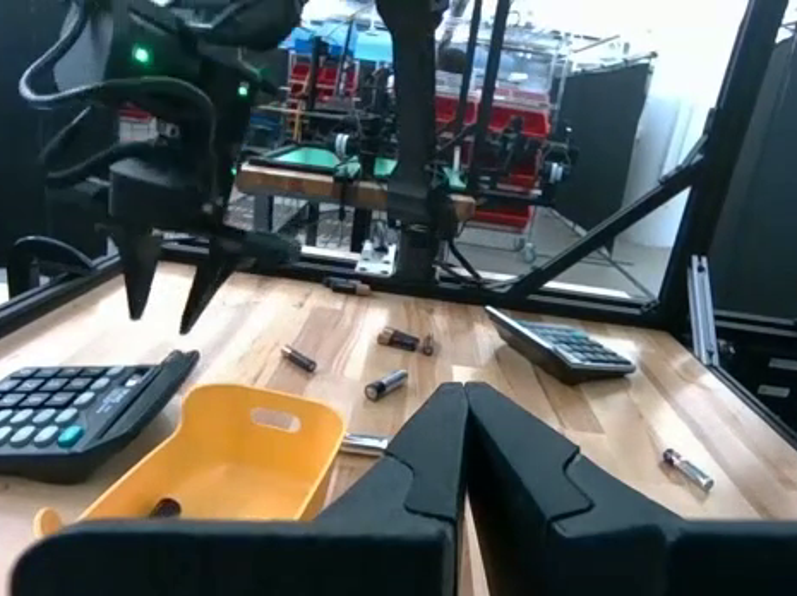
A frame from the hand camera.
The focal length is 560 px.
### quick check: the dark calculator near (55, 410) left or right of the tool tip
Easy: left.

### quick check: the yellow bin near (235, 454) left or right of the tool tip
Easy: left.

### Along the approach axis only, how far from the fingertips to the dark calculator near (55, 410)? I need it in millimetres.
Something like 219 mm.

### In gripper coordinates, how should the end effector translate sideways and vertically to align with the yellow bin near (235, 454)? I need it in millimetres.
Shift 131 mm left and 155 mm down.

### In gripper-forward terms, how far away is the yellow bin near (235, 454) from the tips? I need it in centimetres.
21.2 cm in the pointing direction.

